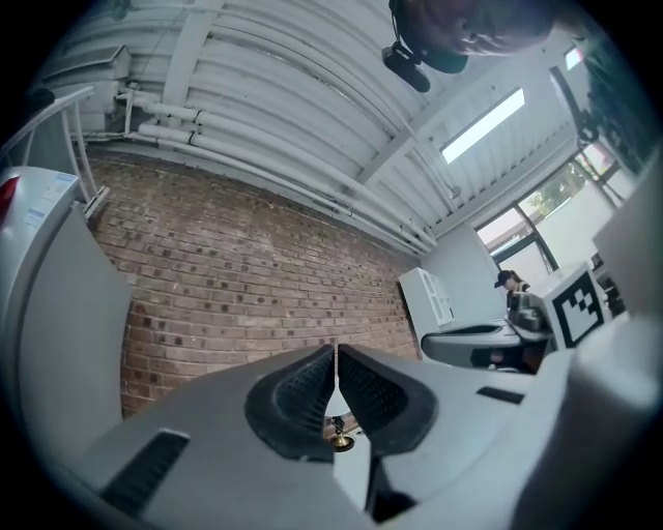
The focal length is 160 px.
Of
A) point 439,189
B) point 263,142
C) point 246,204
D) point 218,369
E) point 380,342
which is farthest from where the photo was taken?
point 439,189

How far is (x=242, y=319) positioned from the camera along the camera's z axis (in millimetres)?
699

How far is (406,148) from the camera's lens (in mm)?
1220

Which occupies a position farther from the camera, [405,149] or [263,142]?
[405,149]

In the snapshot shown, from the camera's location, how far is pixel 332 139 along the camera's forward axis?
4.062 feet

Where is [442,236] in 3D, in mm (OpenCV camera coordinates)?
(1929, -526, 2390)

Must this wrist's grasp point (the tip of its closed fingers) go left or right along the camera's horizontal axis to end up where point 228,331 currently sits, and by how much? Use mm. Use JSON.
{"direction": "left", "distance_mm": 509}

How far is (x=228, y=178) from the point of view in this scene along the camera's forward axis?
1044mm

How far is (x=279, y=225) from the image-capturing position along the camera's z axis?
1.144m

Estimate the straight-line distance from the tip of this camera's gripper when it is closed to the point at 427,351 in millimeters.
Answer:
120

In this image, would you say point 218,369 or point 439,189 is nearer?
point 218,369

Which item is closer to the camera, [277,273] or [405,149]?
[277,273]

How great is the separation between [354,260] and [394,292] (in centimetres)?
60.6

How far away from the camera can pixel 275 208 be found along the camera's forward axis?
119.9cm

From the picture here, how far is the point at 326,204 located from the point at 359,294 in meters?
0.905

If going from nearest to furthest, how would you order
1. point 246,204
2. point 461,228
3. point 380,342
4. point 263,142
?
point 263,142 < point 246,204 < point 380,342 < point 461,228

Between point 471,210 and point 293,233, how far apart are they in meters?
2.726

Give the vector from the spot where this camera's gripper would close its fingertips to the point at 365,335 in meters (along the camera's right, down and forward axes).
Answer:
(0.234, 0.479, 1.004)

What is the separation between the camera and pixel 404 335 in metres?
1.395

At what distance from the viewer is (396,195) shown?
1.871 m

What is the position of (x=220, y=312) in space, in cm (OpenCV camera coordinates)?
(-55.4, 22.5, 64.8)

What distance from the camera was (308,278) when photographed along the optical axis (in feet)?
3.498

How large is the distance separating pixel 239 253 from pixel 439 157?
2.248 m

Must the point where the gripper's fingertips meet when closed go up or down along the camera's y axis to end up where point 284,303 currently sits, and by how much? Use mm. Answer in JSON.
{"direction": "down", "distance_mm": 168}

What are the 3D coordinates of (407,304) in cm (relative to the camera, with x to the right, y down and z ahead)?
(87.6, 45.7, 170.5)

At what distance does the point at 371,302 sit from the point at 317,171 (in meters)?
1.334

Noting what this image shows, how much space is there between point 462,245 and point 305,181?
2516 millimetres
